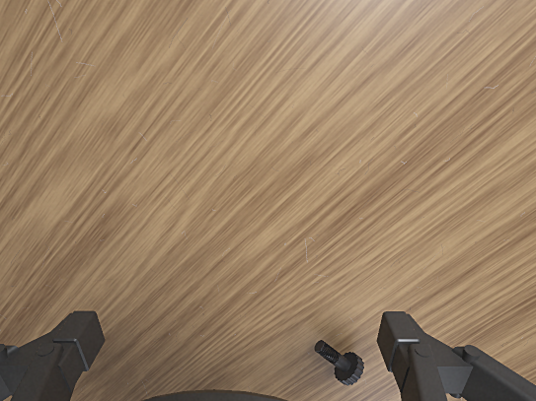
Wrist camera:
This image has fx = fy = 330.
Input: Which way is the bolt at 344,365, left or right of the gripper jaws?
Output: right
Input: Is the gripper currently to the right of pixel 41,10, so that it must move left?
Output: yes
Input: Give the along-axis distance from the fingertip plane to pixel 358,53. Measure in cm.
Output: about 6.8 centimetres
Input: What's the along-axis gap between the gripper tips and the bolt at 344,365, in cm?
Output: about 4.4 centimetres
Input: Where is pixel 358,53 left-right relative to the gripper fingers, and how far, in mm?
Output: right by 48 millimetres
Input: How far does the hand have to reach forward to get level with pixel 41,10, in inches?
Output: about 2.9 inches
